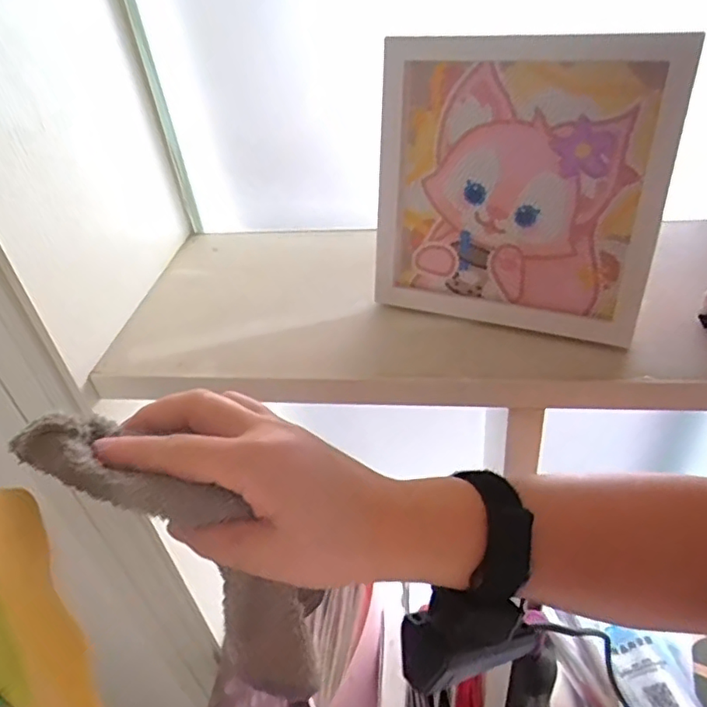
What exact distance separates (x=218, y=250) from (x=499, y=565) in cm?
37.1

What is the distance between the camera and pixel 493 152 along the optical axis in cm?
35.8

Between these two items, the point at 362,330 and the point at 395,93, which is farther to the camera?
the point at 362,330

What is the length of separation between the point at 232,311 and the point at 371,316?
11.5 centimetres

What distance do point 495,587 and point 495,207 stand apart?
0.757ft

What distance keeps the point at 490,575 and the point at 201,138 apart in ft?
1.805

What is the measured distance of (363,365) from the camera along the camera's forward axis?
1.237 feet

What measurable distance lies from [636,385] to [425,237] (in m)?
0.167

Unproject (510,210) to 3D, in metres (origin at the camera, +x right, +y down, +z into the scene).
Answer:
(0.102, -0.093, 0.370)

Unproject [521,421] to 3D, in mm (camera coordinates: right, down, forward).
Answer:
(108, 43, 368)

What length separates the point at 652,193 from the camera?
0.329m

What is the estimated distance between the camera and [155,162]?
0.491 meters

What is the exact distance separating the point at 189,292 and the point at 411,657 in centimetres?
31.7

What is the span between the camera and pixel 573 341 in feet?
1.215

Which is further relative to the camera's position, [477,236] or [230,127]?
[230,127]

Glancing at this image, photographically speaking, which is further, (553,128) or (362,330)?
(362,330)

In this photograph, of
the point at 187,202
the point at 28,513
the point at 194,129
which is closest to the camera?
the point at 28,513

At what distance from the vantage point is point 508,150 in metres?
0.355

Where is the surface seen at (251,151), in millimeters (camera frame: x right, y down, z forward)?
(-145, -288, 809)

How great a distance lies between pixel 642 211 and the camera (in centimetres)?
33.6

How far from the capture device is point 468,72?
0.348 metres

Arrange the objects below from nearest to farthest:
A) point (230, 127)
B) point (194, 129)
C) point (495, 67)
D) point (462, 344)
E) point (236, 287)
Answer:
1. point (495, 67)
2. point (462, 344)
3. point (236, 287)
4. point (194, 129)
5. point (230, 127)

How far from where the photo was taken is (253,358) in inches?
15.67
